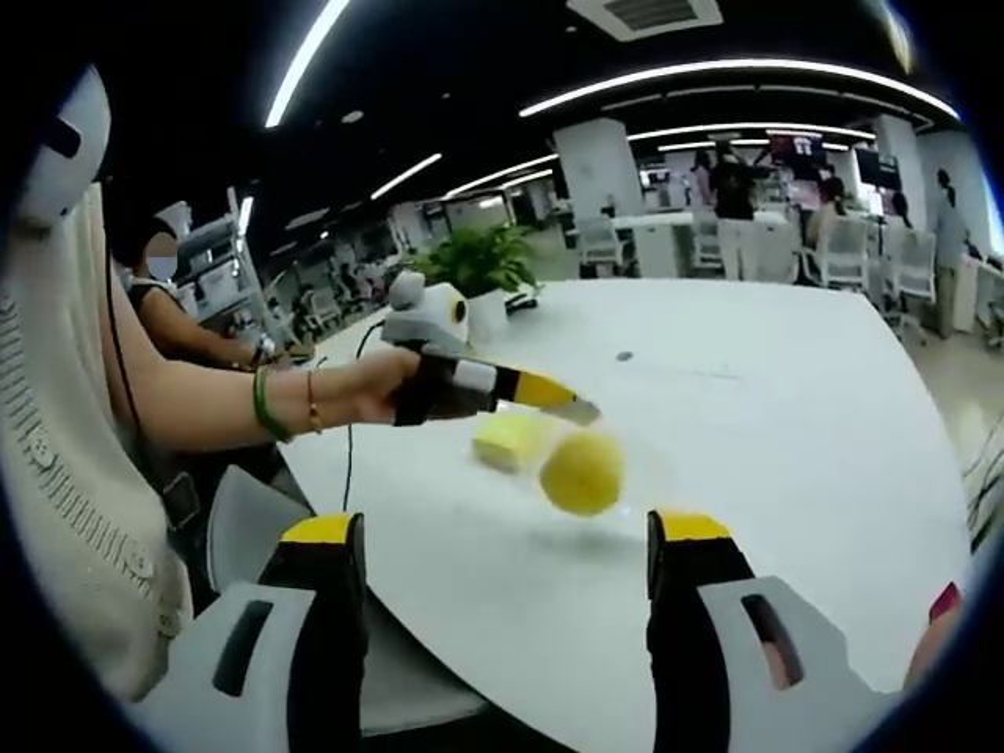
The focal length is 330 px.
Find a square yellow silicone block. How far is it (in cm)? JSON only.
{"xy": [507, 443], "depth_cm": 44.5}
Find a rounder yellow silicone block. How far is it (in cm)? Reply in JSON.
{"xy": [584, 469], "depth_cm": 26.0}
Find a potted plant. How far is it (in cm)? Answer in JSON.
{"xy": [482, 262], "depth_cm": 85.2}
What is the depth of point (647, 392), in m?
0.523
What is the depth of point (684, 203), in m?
4.256
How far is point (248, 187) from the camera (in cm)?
276.0
